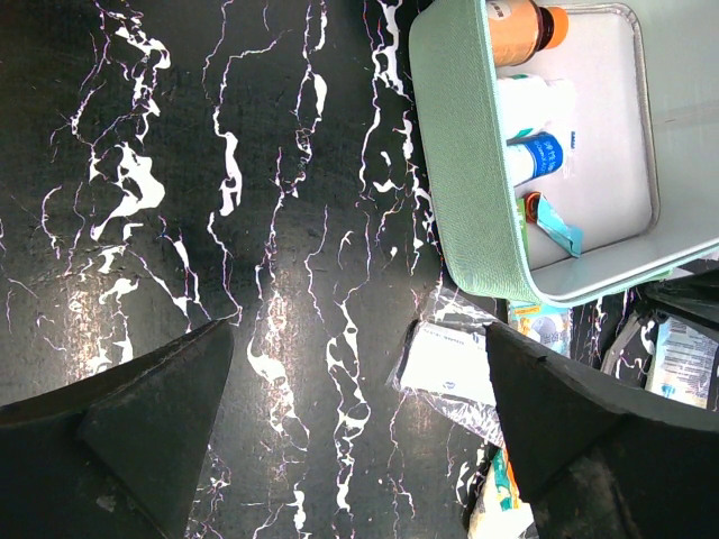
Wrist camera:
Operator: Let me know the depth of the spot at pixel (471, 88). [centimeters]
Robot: About 26.4 cm.
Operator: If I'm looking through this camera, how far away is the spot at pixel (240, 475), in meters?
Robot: About 0.292 m.
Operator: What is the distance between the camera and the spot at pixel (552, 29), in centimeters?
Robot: About 31.6 cm.
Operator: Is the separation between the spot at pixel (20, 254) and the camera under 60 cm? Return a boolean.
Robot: True
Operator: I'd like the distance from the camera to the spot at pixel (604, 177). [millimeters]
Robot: About 393 mm.
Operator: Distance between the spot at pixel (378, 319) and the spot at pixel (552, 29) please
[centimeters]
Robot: About 24.7 cm.
